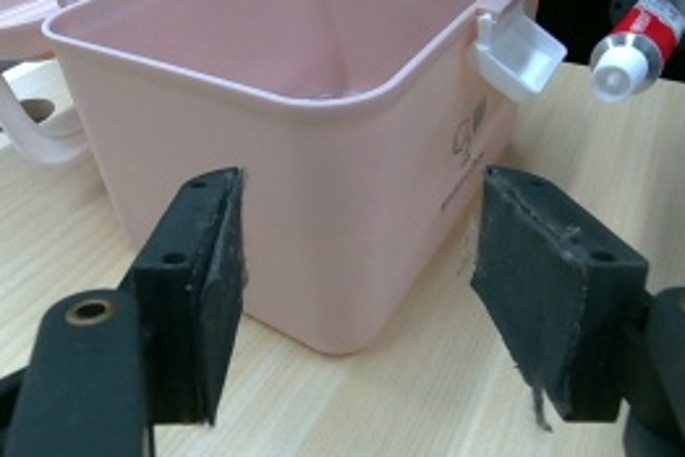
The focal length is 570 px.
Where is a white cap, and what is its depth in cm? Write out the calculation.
Location: (623, 66)
Endpoints: (594, 73), (647, 73)
Size in the image = 647 - 594 = 53 px
Actual size ≈ 1.6 cm
Depth = focal length × actual size / size in the image = 570 × 1.6 / 53 = 17.2 cm
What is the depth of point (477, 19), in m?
0.213
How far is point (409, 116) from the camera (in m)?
0.188
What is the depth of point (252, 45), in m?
0.351
